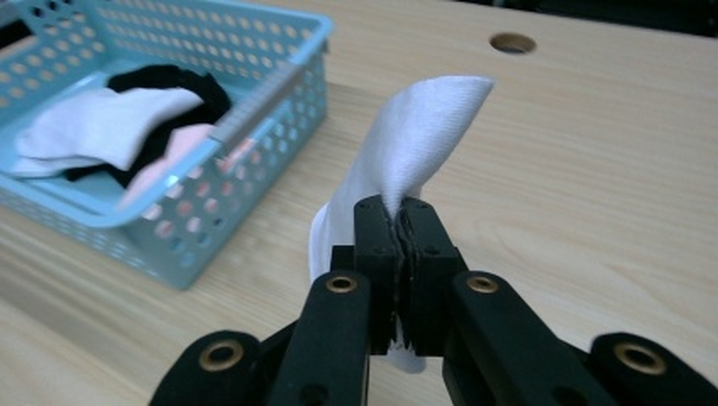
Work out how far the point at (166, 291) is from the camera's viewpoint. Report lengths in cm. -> 22.6 centimetres
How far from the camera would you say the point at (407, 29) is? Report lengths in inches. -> 16.8 inches
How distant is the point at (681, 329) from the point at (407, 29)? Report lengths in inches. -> 14.7 inches
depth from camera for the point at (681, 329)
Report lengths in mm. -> 200 millimetres
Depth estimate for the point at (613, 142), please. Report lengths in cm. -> 29.5 centimetres
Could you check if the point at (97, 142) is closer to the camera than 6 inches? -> No
